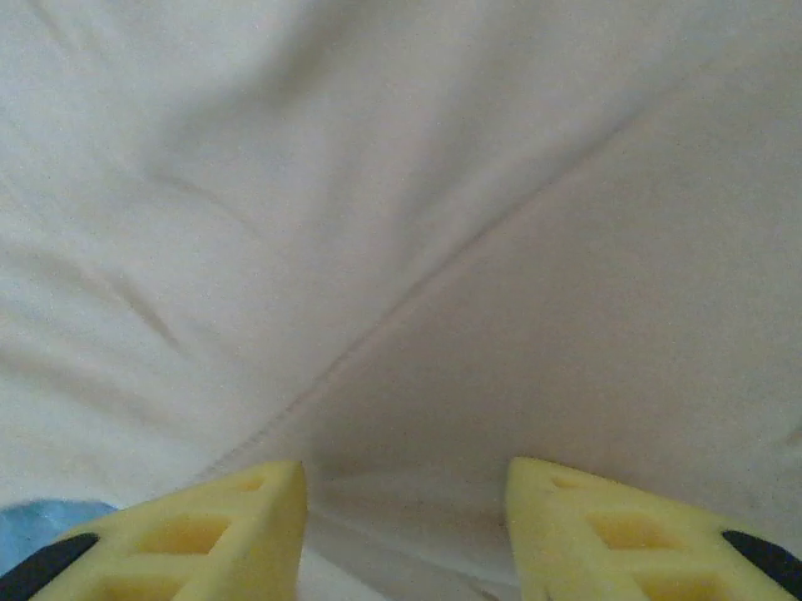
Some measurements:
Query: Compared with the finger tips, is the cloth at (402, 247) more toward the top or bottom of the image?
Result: top
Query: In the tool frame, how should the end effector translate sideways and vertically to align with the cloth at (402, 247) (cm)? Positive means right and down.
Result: -0.1, -4.3
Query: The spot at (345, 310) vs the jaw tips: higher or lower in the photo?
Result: higher
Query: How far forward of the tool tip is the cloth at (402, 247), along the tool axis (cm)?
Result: 1.1
